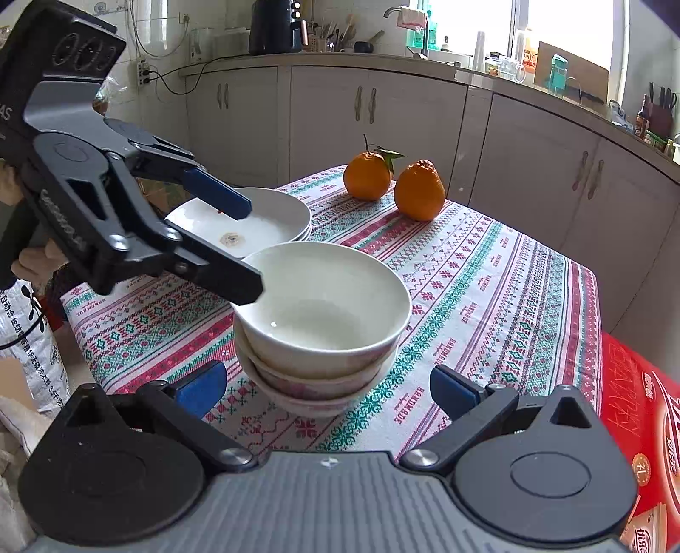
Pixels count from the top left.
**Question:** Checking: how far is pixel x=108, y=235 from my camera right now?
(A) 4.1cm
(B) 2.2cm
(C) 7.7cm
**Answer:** C

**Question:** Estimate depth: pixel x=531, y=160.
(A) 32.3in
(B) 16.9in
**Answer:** A

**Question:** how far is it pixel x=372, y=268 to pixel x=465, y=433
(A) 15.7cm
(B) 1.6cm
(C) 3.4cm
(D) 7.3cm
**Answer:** A

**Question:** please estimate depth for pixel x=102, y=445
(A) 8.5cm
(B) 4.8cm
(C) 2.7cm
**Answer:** B

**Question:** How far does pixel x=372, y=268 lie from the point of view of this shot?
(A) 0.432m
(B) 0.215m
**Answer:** B

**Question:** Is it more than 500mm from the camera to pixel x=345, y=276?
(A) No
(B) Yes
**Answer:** A

